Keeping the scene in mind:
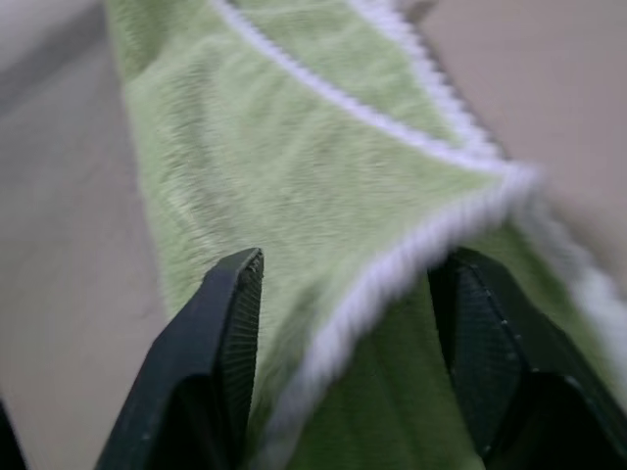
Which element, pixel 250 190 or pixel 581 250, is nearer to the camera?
pixel 581 250

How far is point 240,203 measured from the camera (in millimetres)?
145

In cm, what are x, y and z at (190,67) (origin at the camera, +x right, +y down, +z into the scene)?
(-5.9, -8.4, 19.2)

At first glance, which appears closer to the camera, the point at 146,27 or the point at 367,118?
the point at 367,118

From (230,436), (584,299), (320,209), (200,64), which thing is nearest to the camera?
(230,436)

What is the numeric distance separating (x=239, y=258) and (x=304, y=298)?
3.9cm

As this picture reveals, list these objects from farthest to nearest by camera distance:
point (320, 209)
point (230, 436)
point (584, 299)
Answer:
1. point (320, 209)
2. point (584, 299)
3. point (230, 436)

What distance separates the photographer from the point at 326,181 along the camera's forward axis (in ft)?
0.445

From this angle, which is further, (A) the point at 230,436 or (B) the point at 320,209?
(B) the point at 320,209

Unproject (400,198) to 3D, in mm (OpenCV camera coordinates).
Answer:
(28, -11, 120)

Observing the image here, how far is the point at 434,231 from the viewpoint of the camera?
0.287 ft

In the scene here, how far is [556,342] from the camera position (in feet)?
0.203

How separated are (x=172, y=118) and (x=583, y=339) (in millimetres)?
171

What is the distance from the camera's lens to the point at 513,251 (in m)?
0.102

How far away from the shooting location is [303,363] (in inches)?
3.24

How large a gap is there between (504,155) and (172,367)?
0.108 metres

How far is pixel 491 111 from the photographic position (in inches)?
5.12

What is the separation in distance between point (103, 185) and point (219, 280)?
15.0 centimetres

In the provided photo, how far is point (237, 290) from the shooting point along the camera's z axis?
0.074 meters

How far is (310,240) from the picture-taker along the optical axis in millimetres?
129

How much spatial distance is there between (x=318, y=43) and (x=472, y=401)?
0.518 feet

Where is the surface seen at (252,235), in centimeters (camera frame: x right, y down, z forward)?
(-2.0, 0.0, 13.7)
